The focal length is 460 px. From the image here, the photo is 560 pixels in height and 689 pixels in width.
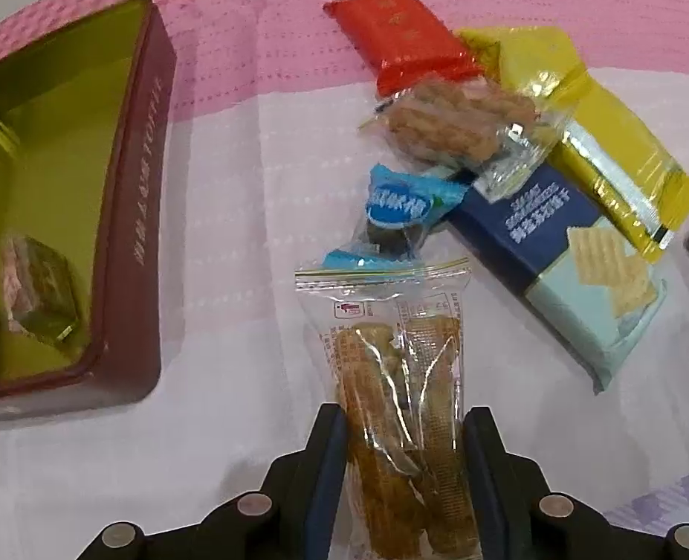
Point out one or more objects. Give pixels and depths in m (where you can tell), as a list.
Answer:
- red packet (401, 34): 0.240 m
- maroon toffee tin (134, 213): 0.185 m
- clear biscuit packet (453, 123)
- small blue sweet (401, 213): 0.179 m

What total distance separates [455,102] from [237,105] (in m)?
0.123

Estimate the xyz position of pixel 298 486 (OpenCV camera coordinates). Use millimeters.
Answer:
(-10, 41, 85)

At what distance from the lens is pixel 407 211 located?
179 millimetres

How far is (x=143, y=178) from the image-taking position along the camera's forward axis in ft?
0.658

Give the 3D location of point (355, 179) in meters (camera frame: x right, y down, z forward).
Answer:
(0.005, -0.048, 0.214)

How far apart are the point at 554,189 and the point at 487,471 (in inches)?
5.68

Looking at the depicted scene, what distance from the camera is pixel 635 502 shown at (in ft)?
0.472

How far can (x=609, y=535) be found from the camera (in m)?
0.060

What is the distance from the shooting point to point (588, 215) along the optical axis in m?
0.181

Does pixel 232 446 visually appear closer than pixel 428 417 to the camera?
No

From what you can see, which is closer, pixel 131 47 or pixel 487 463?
pixel 487 463

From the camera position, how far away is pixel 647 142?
0.633 ft

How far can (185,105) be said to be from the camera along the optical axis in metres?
0.248

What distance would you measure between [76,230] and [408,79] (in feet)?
0.649

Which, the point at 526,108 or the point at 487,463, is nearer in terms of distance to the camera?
the point at 487,463

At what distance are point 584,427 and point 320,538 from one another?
131 mm

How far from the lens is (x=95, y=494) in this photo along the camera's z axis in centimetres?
16.5
